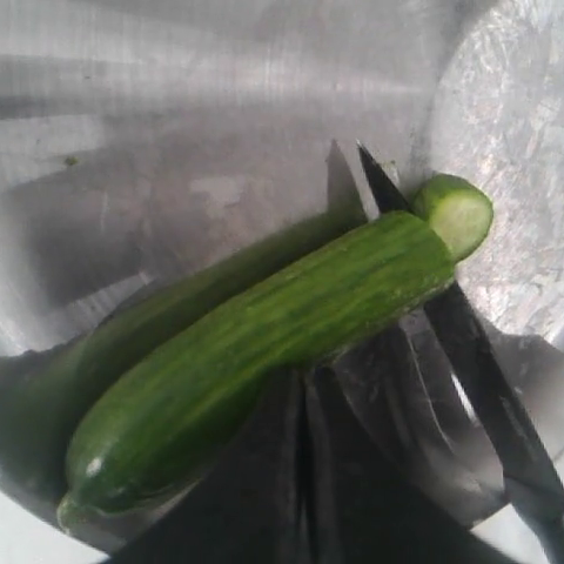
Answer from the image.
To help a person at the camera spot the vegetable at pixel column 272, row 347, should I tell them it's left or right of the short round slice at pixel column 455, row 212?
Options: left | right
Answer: left
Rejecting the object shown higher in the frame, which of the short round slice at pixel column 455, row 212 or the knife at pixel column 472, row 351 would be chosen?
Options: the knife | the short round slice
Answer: the knife
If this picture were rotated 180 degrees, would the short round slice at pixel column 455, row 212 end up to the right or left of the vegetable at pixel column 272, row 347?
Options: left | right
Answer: left
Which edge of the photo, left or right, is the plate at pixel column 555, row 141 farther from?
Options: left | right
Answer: left
